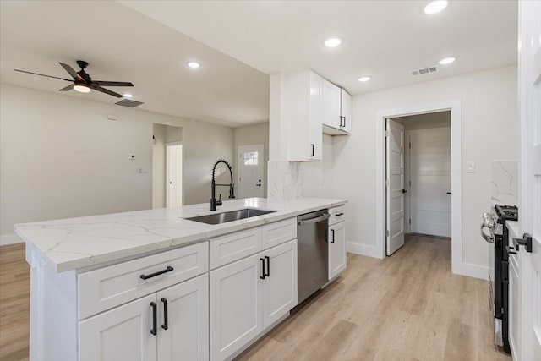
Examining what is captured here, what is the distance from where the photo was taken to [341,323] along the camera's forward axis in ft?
6.89

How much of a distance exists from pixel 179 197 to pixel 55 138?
10.4 ft

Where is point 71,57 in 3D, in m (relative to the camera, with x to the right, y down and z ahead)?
(-2.35, -1.46, 3.09)

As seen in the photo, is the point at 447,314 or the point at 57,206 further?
the point at 57,206

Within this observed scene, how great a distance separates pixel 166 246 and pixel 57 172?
15.6 feet

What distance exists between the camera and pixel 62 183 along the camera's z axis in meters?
4.68

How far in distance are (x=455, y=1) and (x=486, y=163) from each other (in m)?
1.97

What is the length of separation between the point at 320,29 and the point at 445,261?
333 centimetres

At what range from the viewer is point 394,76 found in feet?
10.5

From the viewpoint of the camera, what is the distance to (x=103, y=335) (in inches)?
39.7

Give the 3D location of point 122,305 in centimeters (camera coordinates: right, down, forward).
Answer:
(-60, 51, 106)

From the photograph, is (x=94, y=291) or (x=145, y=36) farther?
(x=145, y=36)

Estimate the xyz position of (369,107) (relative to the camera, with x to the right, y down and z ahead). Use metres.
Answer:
(1.44, -1.05, 3.79)

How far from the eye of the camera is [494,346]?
1.82 meters

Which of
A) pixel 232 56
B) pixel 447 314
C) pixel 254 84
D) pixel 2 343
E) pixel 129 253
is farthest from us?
pixel 254 84

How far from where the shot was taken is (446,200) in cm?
484

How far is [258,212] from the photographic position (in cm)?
234

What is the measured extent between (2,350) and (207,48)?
9.92ft

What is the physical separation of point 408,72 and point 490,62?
2.57ft

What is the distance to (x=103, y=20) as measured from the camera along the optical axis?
7.62 feet

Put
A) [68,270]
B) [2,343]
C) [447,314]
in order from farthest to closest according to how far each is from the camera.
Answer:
[447,314] > [2,343] > [68,270]

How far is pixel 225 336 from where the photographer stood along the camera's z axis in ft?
4.97

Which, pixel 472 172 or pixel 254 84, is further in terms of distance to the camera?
pixel 254 84
